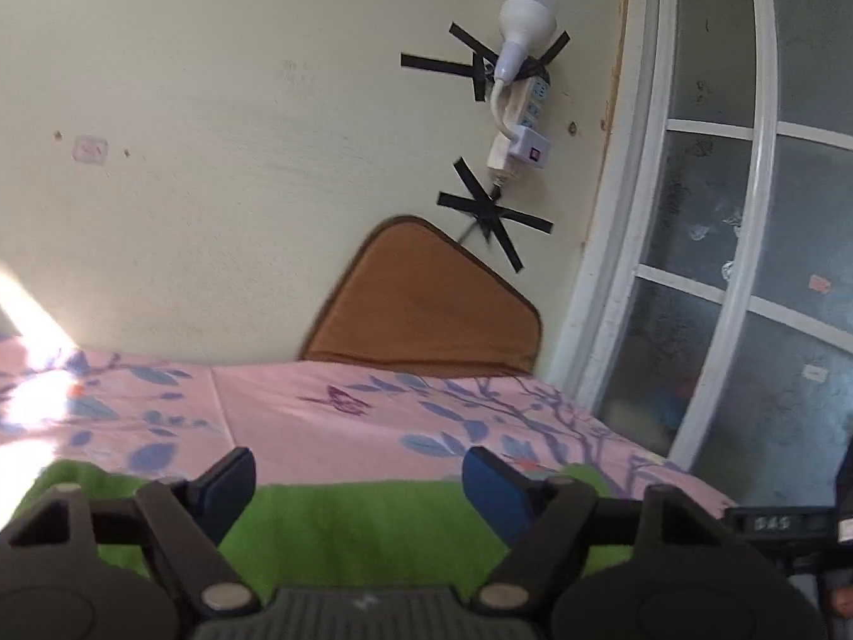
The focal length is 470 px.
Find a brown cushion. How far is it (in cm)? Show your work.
Location: (414, 304)
Endpoints: (417, 372), (436, 228)
Apparent span = √((436 − 417)² + (372 − 228)²) = 145 px
Real span ≈ 18.9 cm
Distance from the camera = focal length × real span ÷ apparent span = 470 × 18.9 ÷ 145 = 61.3 cm
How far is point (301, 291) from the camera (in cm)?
53.0
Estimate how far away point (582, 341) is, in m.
0.749
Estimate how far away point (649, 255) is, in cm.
68.2
